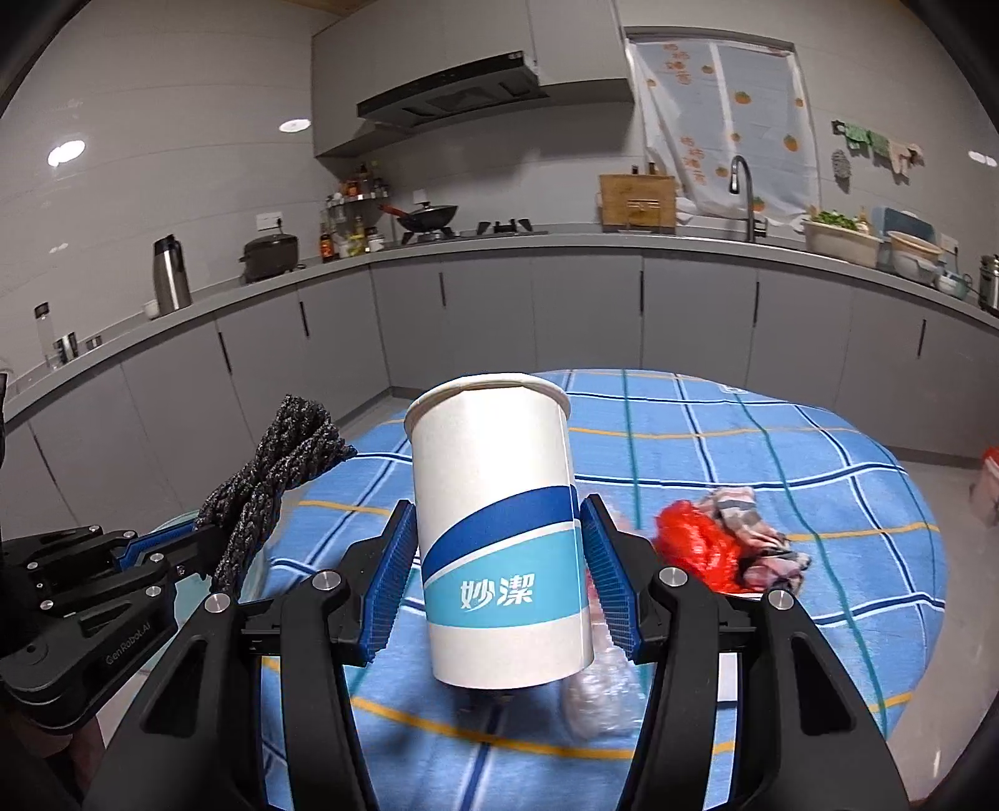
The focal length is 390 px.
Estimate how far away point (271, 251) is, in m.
1.385
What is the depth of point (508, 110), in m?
1.568
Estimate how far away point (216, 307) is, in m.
1.022
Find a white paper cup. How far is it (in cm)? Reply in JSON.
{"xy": [494, 500], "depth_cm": 9.6}
